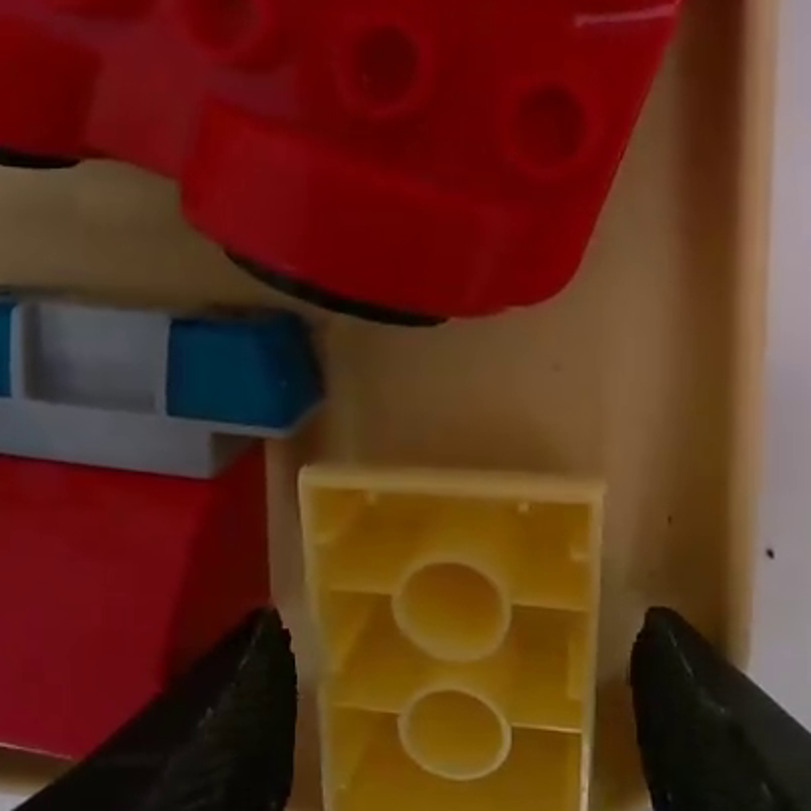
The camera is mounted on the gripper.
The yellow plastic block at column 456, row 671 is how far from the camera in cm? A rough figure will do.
9 cm
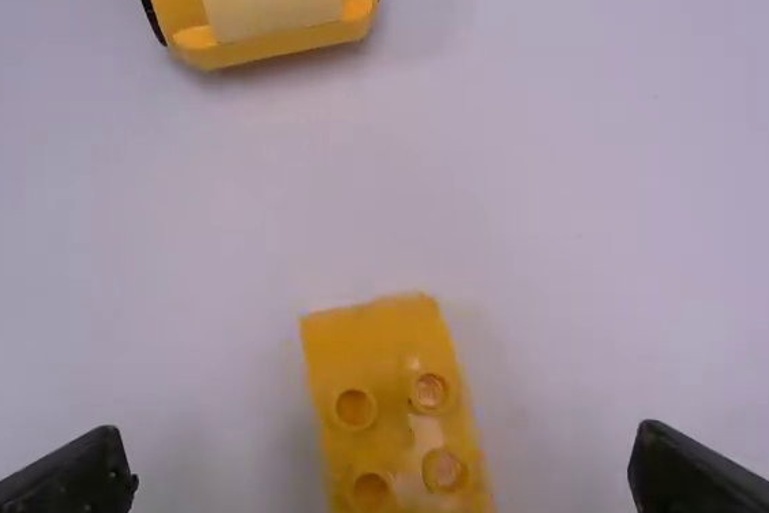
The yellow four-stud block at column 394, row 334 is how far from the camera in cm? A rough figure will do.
11 cm
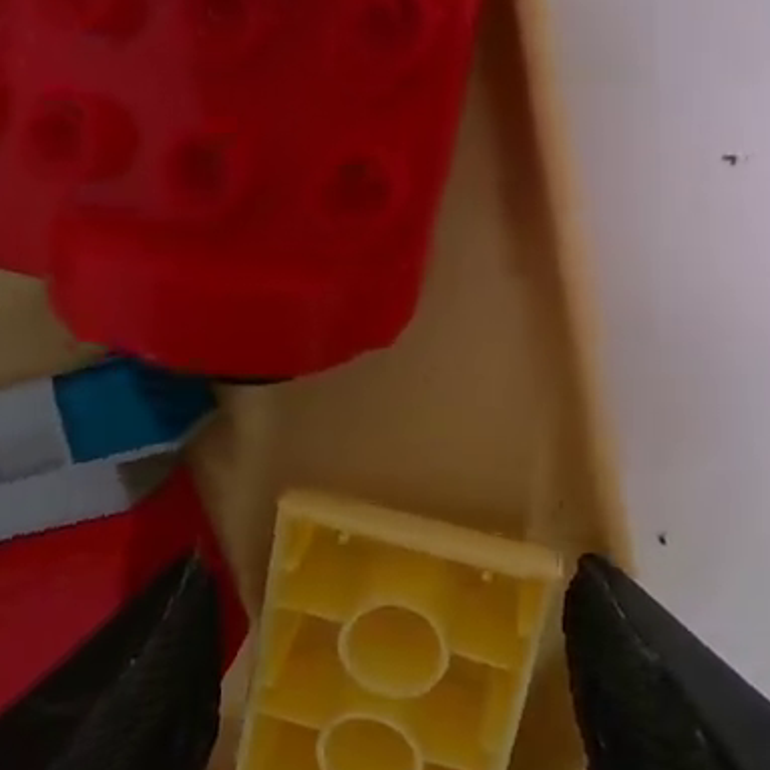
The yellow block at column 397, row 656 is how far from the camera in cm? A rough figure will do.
10 cm
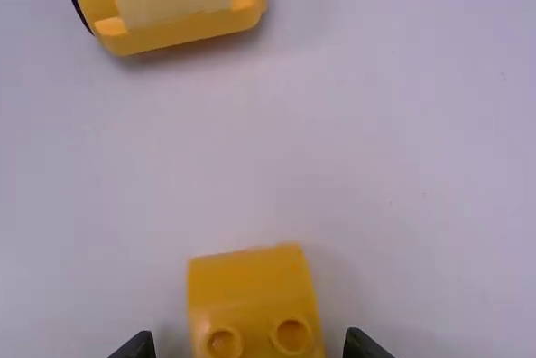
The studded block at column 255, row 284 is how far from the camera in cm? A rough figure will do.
9 cm
